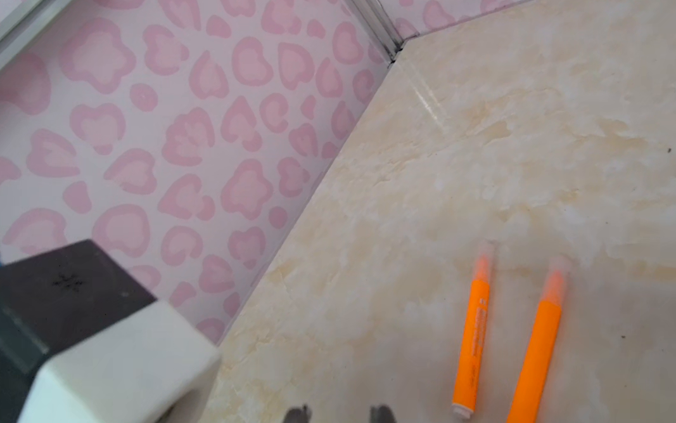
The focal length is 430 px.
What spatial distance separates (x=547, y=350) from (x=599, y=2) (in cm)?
38.4

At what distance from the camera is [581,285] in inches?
12.17

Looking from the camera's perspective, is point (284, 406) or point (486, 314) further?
point (284, 406)

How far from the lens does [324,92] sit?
2.436 feet

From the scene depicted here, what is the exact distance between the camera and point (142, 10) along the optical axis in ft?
1.845

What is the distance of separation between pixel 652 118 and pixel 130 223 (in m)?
0.593

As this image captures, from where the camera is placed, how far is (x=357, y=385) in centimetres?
38.7

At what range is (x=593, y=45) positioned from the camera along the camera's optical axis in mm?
436

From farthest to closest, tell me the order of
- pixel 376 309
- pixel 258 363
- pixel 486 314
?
pixel 258 363 → pixel 376 309 → pixel 486 314

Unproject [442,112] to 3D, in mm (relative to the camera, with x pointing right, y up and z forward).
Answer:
(134, 120, 544)

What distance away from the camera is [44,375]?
76mm

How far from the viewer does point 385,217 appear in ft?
1.628

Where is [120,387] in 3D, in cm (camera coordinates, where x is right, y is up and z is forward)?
(-4.0, -3.0, 7.9)

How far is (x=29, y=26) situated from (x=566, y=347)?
597mm

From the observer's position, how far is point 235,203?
2.180 ft

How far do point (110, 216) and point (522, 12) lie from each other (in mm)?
603

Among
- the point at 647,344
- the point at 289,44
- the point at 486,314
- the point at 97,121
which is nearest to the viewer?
the point at 647,344

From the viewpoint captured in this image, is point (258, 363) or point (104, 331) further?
point (258, 363)

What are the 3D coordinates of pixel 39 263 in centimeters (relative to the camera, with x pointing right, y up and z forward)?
(-6.5, -1.0, 9.2)

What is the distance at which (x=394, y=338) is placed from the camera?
0.389 metres

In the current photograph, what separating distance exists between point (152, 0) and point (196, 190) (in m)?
0.252

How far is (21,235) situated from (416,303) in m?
0.470

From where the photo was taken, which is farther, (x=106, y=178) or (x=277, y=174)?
(x=277, y=174)
